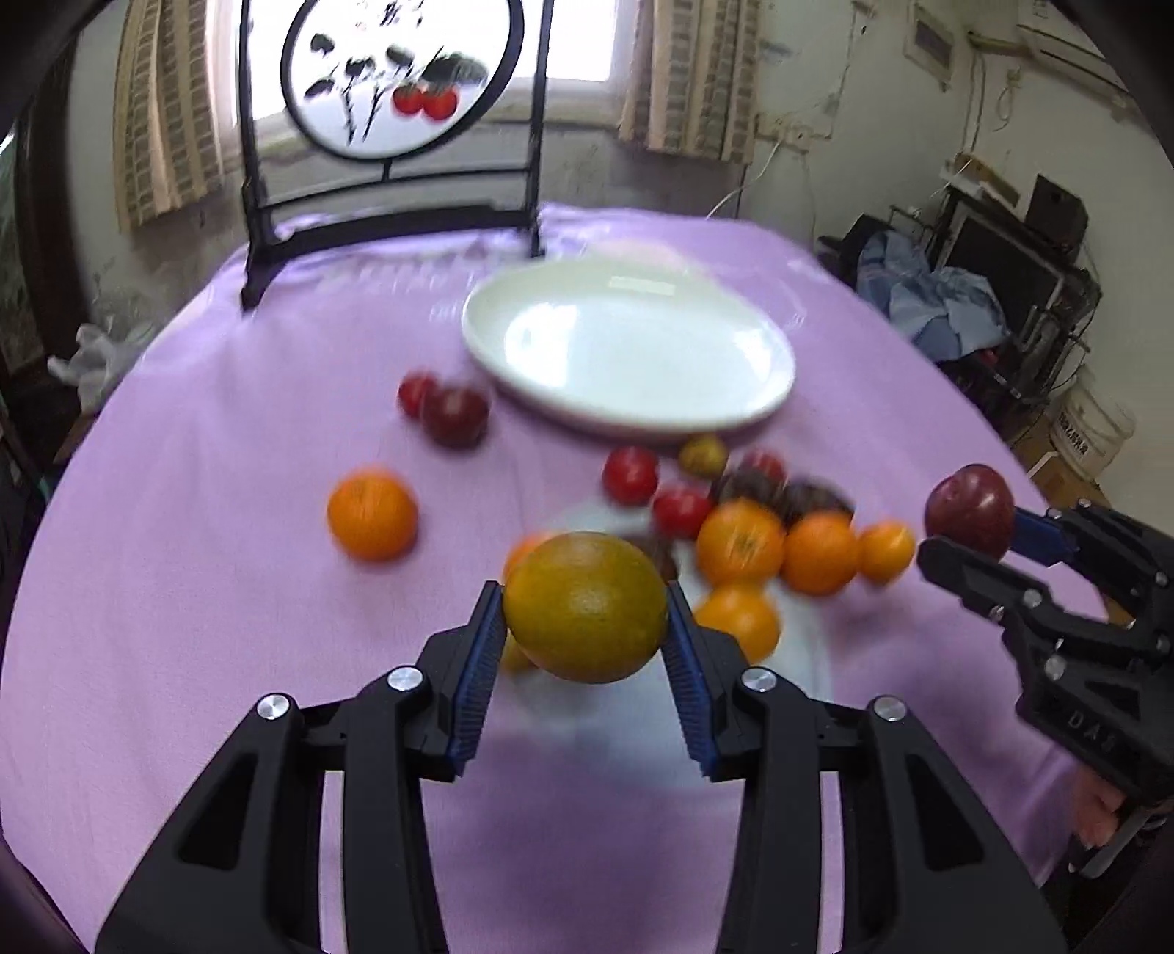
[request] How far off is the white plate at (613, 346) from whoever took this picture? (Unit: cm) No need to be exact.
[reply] Maybe 35cm.
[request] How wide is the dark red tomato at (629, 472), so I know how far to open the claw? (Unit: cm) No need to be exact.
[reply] The dark red tomato at (629, 472): about 3cm.
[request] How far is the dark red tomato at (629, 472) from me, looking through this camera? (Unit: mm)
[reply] I'd say 229mm.
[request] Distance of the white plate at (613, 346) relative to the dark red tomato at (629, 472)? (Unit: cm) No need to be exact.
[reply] About 15cm, straight-line.
